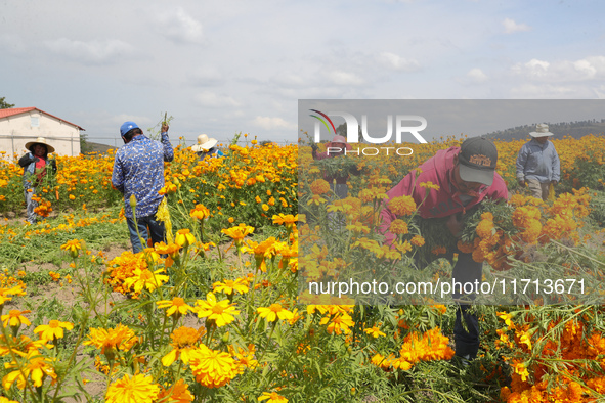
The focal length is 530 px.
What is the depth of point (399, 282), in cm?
273.7
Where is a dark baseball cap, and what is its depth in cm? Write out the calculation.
Position in the image: (477, 161)
Edge pixels: (476, 137), (478, 182)
Span in the image = √((478 - 476)² + (182 - 137)²) = 45 px
Physical span ≈ 23.9 cm
Distance from the camera = focal length × physical span / span in the image = 530 × 23.9 / 45 = 281.5 cm
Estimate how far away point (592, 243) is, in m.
2.849
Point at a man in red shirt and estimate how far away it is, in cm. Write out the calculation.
Position in the image: (452, 203)
Edge pixels: (450, 147), (461, 356)
Span in the image = √((461 - 450)² + (356 - 147)²) = 209 px
Physical span ≈ 115.3 cm
Distance from the camera = focal length × physical span / span in the image = 530 × 115.3 / 209 = 292.4 cm
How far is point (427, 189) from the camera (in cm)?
284.2
